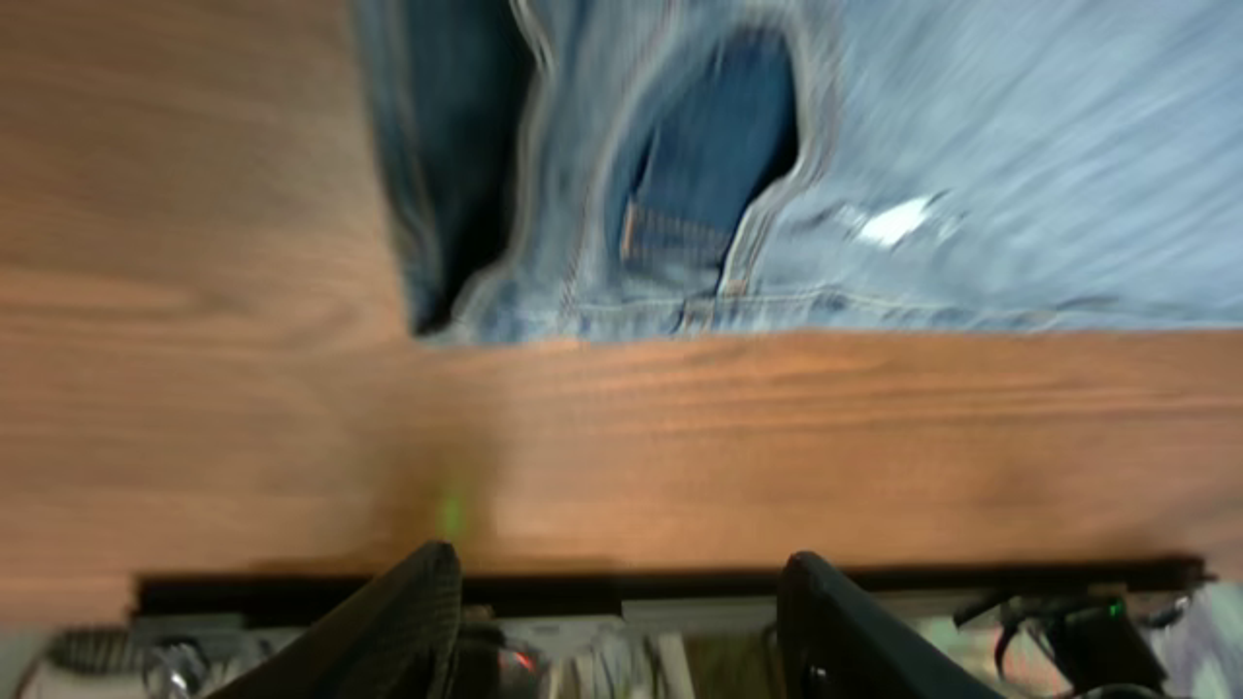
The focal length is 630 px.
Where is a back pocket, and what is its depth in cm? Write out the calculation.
Position in the image: (723, 144)
Endpoints: (636, 268), (787, 54)
Size in the image = sqrt((787 - 636)^2 + (268 - 54)^2) = 262 px
Physical size: about 6.9 cm
Depth = focal length * physical size / size in the image = 630 * 6.9 / 262 = 16.6 cm
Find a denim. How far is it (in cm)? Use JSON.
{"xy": [680, 166], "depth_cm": 16.5}
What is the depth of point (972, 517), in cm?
39.9
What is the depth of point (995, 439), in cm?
32.7
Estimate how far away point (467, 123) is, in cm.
15.7
